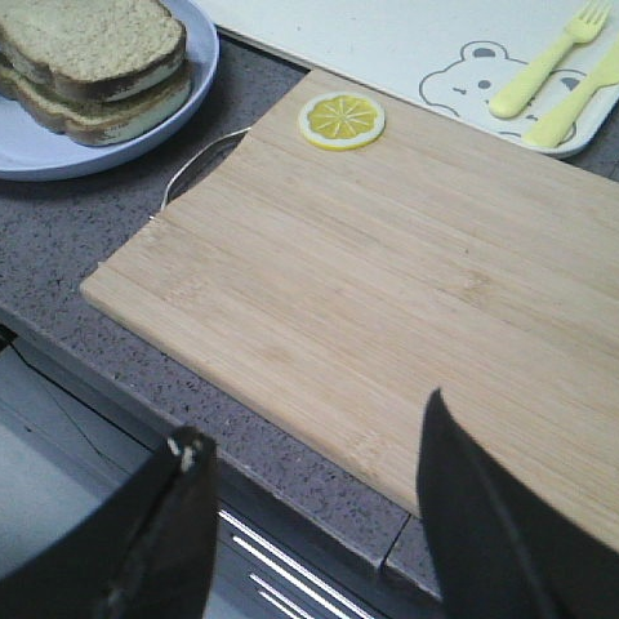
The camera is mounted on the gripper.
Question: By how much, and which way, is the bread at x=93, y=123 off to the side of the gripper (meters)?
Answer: 0.144 m left

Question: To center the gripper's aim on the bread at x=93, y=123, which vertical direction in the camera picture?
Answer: up

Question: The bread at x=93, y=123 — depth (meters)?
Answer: 0.426 m

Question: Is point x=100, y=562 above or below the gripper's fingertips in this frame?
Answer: below

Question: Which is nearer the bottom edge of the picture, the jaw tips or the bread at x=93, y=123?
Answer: the jaw tips

